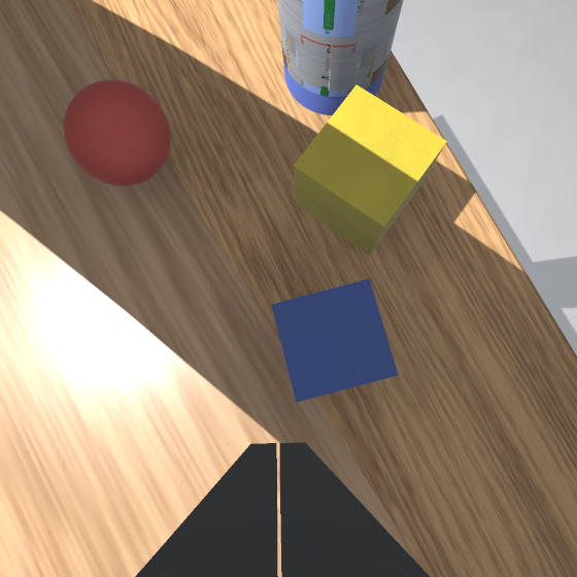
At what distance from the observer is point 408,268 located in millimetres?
198

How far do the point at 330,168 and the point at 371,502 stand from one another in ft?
0.434

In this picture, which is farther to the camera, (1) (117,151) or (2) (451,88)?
(2) (451,88)

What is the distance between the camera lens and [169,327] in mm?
198

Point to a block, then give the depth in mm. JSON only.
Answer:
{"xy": [334, 340], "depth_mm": 160}

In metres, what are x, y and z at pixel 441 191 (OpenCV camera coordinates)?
(0.069, -0.044, 0.204)

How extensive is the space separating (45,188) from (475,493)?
0.232m

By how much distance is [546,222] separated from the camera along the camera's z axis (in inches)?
38.90

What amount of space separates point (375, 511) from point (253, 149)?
6.53 inches

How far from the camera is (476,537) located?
0.178 metres

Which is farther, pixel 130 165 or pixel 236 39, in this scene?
pixel 236 39

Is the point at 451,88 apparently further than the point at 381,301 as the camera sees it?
Yes

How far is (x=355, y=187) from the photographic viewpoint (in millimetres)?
164

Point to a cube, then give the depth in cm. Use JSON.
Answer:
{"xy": [364, 168], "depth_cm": 16.5}

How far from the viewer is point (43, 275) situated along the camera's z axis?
20.5 cm

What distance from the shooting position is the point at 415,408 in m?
0.188

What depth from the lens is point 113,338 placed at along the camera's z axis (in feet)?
0.652

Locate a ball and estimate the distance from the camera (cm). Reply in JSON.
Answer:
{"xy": [116, 133], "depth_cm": 17.3}

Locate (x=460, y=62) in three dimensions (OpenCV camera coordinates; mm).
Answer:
(406, -535, 1067)

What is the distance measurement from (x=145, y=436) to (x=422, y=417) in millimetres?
116
